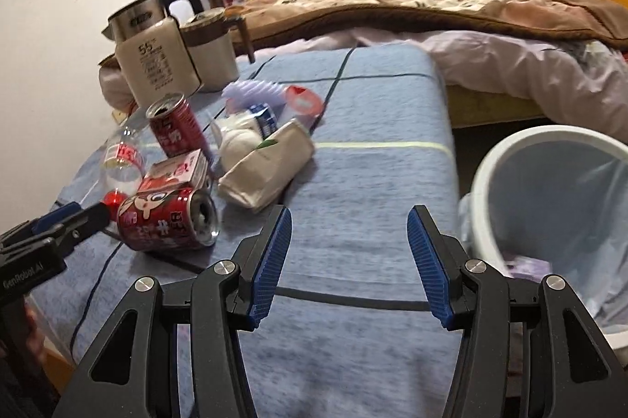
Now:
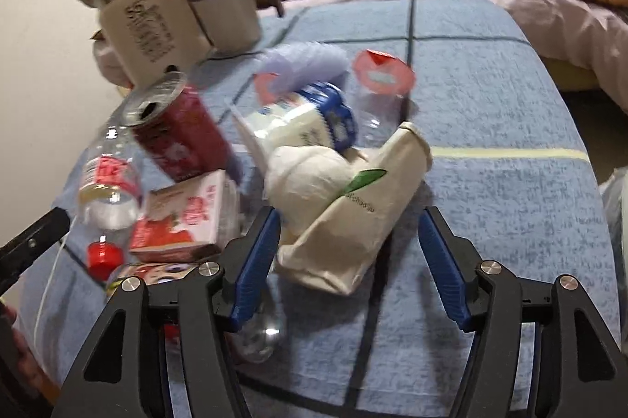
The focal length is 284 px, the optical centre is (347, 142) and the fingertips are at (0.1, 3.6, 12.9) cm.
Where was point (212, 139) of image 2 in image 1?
[196, 133]
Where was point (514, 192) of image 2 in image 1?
[370, 165]
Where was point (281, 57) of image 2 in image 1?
[237, 87]
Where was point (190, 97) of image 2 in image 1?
[185, 106]
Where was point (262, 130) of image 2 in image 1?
[224, 127]
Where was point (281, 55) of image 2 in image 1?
[237, 86]
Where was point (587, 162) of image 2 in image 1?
[440, 150]
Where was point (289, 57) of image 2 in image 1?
[241, 87]
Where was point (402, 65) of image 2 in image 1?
[312, 94]
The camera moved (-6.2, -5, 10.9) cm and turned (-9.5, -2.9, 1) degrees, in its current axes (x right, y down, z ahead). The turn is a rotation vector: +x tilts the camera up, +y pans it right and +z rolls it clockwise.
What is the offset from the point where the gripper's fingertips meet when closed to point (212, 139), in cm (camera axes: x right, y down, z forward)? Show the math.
Same point in image 1: (196, 133)
Lens distortion: noticeable, but triangulation still works here
With the camera's turn undone = (196, 133) rotated by (9.5, 2.9, -1) degrees = (211, 89)
Disparity in y = 89 - 139 = -50 px
Pixels from centre = 89 - 142 = -53 px
Depth = (focal length * move down - pixels from centre * move ahead) / disparity = (284 * (-5) - (-53) * 10.9) / (-50) = (-1420 - (-577.7)) / (-50) = -842.3 / (-50) = 16.8 cm
Right of the camera ~ -8.7 cm
Down from the camera ~ -0.2 cm
From the fingertips = (right, down, depth) - fingertips = (-8.7, -0.2, 16.8) - (0.1, 3.6, 12.9) = (-8.8, -3.8, 3.9) cm
Is that point where the fingertips would close? no
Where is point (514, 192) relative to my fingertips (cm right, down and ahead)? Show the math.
Same point in image 1: (370, 165)
Lens distortion: too large to triangulate
Depth ~ 14.0 cm
Right of the camera ~ 9.5 cm
Down from the camera ~ 2.8 cm
From the fingertips = (right, down, depth) - fingertips = (9.5, 2.8, 14.0) - (0.1, 3.6, 12.9) = (9.4, -0.8, 1.1) cm
Is that point where the fingertips would close? no
